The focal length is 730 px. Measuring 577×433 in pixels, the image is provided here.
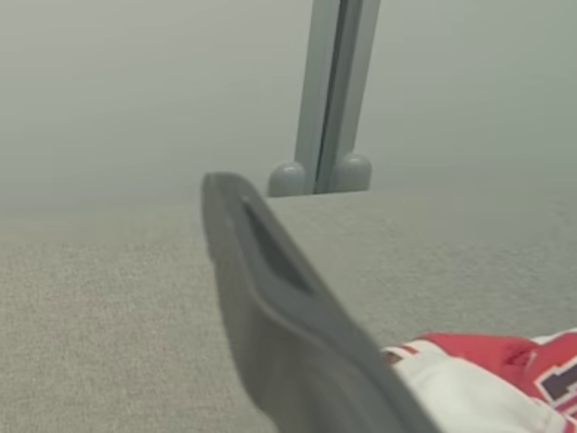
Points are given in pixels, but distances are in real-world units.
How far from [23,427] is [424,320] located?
0.201 metres

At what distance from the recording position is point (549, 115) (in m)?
0.923

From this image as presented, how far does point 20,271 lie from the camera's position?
394mm

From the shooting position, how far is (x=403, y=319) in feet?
1.292

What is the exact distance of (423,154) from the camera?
2.949 ft

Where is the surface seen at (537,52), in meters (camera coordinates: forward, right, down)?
(0.872, 0.259, -0.178)

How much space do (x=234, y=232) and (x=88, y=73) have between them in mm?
633

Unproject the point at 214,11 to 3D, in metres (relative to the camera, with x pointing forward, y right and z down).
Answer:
(0.705, -0.068, -0.199)

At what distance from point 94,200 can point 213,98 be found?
0.165 meters

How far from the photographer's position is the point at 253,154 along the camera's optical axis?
806mm

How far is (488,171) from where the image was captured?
0.936 m

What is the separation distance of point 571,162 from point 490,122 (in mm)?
121

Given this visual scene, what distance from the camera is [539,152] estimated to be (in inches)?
37.32

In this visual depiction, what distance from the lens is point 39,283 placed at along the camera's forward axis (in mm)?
387

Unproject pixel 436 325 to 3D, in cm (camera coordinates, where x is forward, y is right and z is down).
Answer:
(39.3, 6.7, 5.1)

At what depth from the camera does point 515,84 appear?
88.5cm

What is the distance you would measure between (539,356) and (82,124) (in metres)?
0.517
